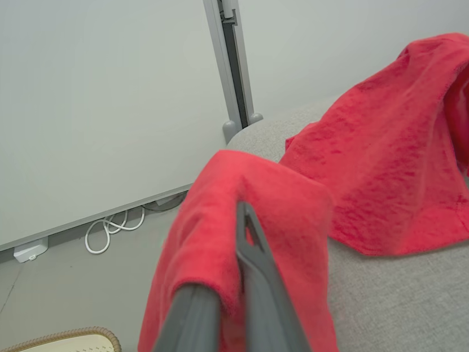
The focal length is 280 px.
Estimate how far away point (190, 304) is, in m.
0.06
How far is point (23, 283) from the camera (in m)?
0.79
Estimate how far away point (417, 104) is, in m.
0.18
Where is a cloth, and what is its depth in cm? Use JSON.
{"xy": [403, 134], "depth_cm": 18.3}
